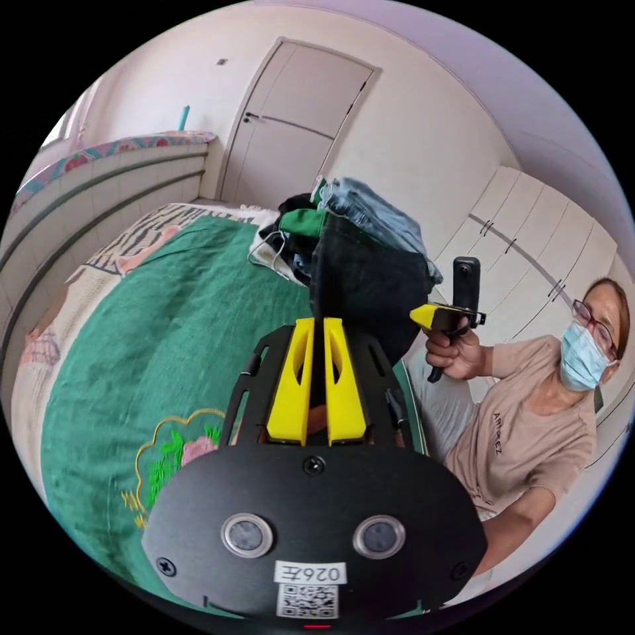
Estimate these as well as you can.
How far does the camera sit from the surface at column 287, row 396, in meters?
0.07 m from the camera.

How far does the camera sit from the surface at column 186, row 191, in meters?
1.36 m from the camera.

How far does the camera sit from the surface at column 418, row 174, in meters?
1.71 m from the camera.

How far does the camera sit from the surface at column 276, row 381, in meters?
0.08 m from the camera.

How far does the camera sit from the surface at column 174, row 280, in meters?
0.38 m from the camera.

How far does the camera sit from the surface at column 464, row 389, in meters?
0.44 m from the camera.

